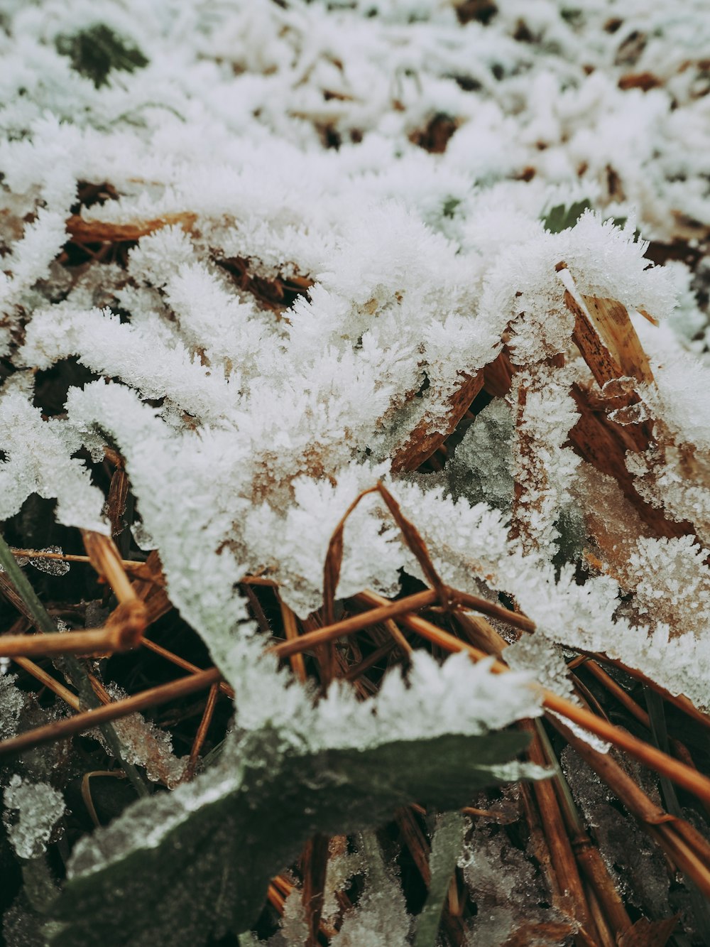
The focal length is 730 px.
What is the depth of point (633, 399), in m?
0.159
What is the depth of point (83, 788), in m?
0.147
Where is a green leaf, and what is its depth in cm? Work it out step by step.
Location: (252, 830)
Edge pixels: (55, 914), (517, 732)
Apparent size = √((517 − 55)² + (914 − 732)²) = 497 px
Physical size ≈ 7.5 cm
Depth = focal length × physical size / apparent size = 730 × 7.5 / 497 = 11.0 cm
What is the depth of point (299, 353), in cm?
15.9
